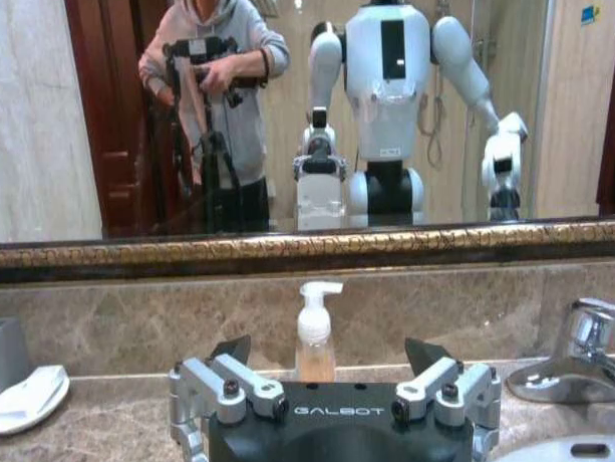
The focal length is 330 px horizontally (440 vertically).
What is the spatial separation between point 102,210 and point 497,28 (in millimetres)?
2203

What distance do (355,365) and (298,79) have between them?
6.284 ft

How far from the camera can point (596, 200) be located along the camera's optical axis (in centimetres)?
131.5

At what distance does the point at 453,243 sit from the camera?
15.13 inches

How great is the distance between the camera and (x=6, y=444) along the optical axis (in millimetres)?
357

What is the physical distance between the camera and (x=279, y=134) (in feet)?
7.208

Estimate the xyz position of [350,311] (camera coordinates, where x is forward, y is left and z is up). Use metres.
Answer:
(0.409, -0.055, -0.077)

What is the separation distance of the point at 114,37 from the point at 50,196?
805mm

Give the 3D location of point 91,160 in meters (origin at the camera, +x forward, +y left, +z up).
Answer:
(0.877, 0.579, 0.142)

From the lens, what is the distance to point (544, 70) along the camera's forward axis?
5.234ft

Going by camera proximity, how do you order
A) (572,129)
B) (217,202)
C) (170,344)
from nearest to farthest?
1. (170,344)
2. (217,202)
3. (572,129)

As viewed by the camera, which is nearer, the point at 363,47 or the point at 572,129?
the point at 363,47

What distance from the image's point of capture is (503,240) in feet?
1.251

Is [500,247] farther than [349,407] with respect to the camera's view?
Yes

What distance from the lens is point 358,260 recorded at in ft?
1.299

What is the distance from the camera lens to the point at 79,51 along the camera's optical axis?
839mm

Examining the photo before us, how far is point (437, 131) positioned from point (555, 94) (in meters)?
0.720
